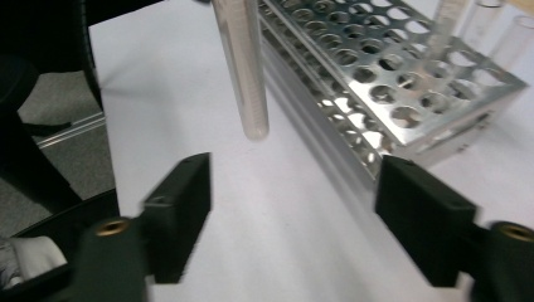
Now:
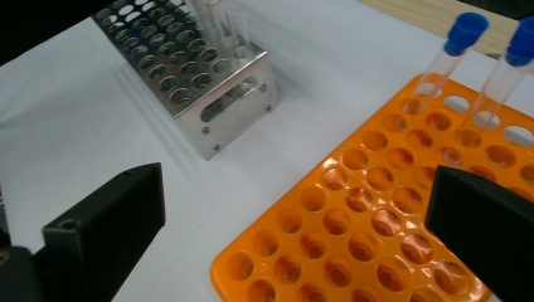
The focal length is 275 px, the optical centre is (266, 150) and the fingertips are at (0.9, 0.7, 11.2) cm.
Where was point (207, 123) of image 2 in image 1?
[416, 156]
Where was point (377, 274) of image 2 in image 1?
out of view
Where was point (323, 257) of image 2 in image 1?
out of view
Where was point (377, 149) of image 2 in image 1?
out of view
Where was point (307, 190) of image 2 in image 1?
out of view
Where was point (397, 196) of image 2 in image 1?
out of view
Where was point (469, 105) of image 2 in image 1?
out of view
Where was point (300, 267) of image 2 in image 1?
out of view
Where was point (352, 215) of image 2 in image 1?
out of view
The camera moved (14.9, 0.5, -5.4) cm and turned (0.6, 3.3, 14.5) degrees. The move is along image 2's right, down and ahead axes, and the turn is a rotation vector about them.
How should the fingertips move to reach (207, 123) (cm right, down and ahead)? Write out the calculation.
Match in image 1: (416, 156)
Lens distortion: small
Corrected for the turn = (416, 156) rotated by (-0.6, -3.3, -14.5) degrees = (393, 124)
Parallax in x = 393 - 207 = 186 px
Pixels from centre = 393 - 266 = 127 px
Depth = (focal length * move right - pixels from centre * move ahead) / parallax = (275 * 14.9 - 127 * (-5.4)) / 186 = (4097.5 - (-685.8)) / 186 = 4783.3 / 186 = 25.7 cm
Right of the camera = (x - centre x) * depth / focal length = (207 - 266) * 25.7 / 275 = -5.5 cm
Down from the camera = (y - centre y) * depth / focal length = (123 - 150) * 25.7 / 275 = -2.5 cm
Offset = (right, down, depth) - fingertips = (-5.5, -2.5, 25.7) - (0.9, 0.7, 11.2) = (-6.4, -3.2, 14.5) cm
Between the fingers? no
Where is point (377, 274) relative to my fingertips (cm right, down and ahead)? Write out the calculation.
Match in image 1: out of view, so can't triangulate
Depth: about 16.4 cm
Right of the camera = (x - centre x) * depth / focal length = (377 - 266) * 16.4 / 275 = 6.6 cm
Down from the camera = (y - centre y) * depth / focal length = (274 - 150) * 16.4 / 275 = 7.4 cm
Offset = (right, down, depth) - fingertips = (6.6, 7.4, 16.4) - (0.9, 0.7, 11.2) = (5.7, 6.7, 5.2) cm
Between the fingers? no
